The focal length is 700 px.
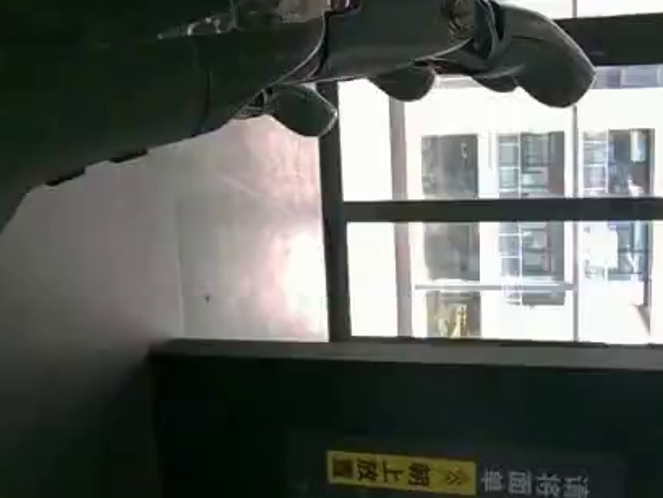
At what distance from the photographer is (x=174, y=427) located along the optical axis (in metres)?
0.475

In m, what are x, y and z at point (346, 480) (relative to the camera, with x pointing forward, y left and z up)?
(0.433, -0.010, -0.144)

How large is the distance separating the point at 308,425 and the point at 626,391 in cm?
19.3

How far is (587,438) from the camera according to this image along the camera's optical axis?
0.375 meters

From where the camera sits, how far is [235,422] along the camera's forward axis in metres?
0.457

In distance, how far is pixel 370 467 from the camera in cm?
42.6

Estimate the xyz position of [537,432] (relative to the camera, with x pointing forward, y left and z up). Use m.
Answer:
(0.385, -0.118, -0.105)

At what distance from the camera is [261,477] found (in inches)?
17.88

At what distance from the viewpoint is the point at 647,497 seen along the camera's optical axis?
14.39 inches

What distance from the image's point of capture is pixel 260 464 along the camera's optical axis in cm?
45.4

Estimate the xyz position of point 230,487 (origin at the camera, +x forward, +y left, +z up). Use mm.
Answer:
(463, 64, -156)

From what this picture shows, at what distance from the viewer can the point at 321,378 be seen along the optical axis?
0.432 m

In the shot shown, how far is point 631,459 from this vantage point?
367mm
